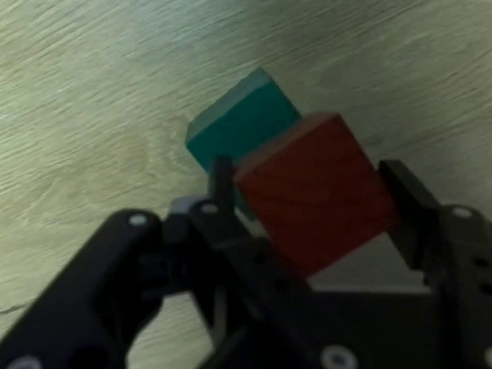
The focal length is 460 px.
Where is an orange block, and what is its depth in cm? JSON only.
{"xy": [319, 202], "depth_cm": 15.4}
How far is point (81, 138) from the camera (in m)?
0.261
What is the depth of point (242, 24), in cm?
24.7
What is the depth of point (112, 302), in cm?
9.8
